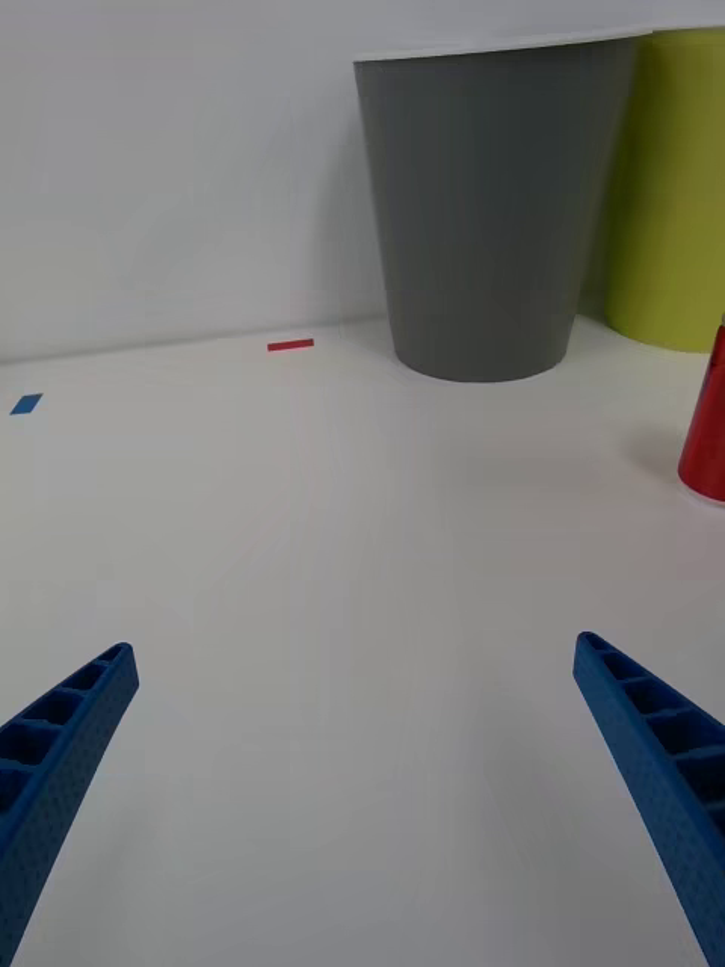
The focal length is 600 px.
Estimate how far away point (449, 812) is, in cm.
21.7
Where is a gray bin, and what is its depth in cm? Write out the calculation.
Location: (491, 212)
Endpoints: (494, 51), (523, 377)
Span in pixels = sqrt((523 - 494)^2 + (377 - 51)^2) = 327 px
Actual span: about 22.8 cm
Depth = focal length * actual span / span in pixels = 600 * 22.8 / 327 = 41.8 cm
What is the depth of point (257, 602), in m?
0.31
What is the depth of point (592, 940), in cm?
18.2
